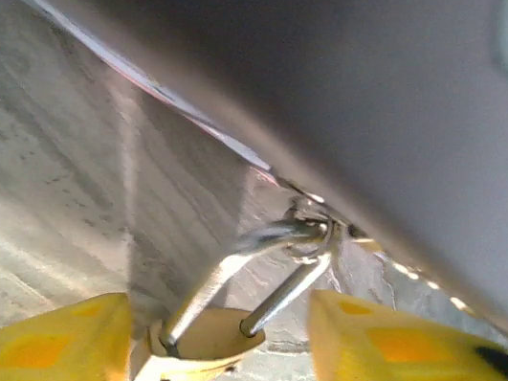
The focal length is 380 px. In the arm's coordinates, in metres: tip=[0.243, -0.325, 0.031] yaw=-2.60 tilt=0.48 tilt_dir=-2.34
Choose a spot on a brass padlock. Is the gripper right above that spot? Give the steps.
Brass padlock: pixel (185, 349)
Going straight down, the gripper lands at: (192, 273)
Offset right in the picture: about -0.010 m
Offset up in the picture: about -0.008 m
Picture right, in the arm's axes = (cos(yaw), sin(yaw)) = (cos(-2.60), sin(-2.60)) = (-0.857, -0.516)
Picture up, in the arm's axes = (-sin(yaw), cos(yaw)) = (0.516, -0.857)
Move = offset right * picture right + offset up * picture up = -0.010 * (-0.857, -0.516) + (-0.008) * (0.516, -0.857) = (0.004, 0.012) m
New position = tip + move = (0.243, -0.325) + (0.004, 0.012) = (0.247, -0.313) m
Length of the move = sqrt(0.004^2 + 0.012^2) = 0.013 m
Lined up (within 0.02 m)? 0.013 < 0.02, so yes
